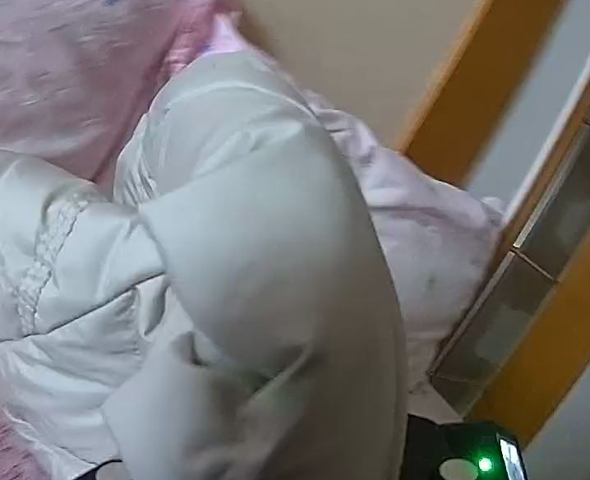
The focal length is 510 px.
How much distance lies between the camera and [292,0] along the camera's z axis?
1.993ft

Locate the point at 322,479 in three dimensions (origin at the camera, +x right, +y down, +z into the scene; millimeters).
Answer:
(4, 34, 65)

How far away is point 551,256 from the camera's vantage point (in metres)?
1.564

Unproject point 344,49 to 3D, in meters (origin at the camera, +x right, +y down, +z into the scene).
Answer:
(0.070, -0.267, 0.671)

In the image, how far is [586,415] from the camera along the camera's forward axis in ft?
5.533

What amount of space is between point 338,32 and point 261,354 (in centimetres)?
66.6

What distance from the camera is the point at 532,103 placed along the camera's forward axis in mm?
866

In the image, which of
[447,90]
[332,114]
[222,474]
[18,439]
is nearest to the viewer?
[222,474]

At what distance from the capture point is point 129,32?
477mm

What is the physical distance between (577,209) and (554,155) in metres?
0.707

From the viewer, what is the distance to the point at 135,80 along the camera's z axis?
512mm

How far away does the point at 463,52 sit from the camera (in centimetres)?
75.1

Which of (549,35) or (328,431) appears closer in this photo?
(328,431)

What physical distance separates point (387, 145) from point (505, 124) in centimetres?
26.5

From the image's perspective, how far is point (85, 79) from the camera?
17.95 inches

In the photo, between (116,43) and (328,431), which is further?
(116,43)

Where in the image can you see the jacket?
(274, 294)
